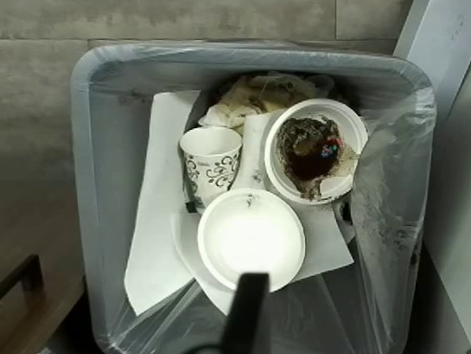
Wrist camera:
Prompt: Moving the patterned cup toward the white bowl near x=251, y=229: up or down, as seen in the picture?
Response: Down.

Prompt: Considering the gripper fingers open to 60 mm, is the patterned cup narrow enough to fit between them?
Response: Nope.

